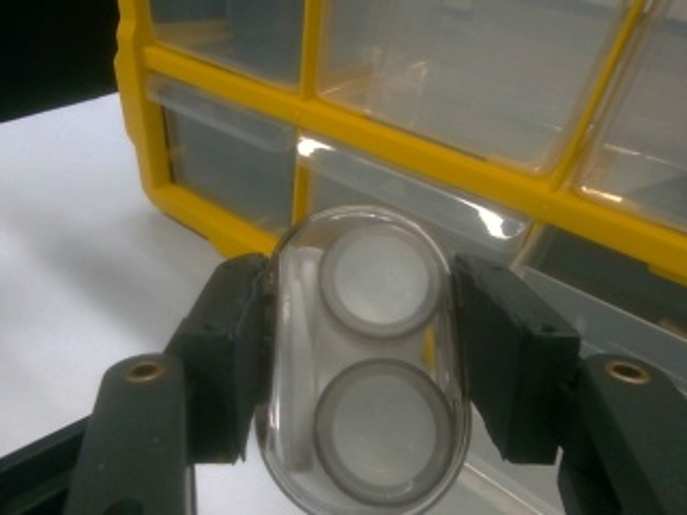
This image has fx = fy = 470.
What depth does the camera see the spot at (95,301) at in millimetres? 265 mm
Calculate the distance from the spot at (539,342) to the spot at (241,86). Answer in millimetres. 217 mm
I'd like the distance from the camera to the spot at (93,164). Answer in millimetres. 380 mm
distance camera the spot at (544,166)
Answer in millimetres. 182 mm
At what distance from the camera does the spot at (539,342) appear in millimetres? 69 mm
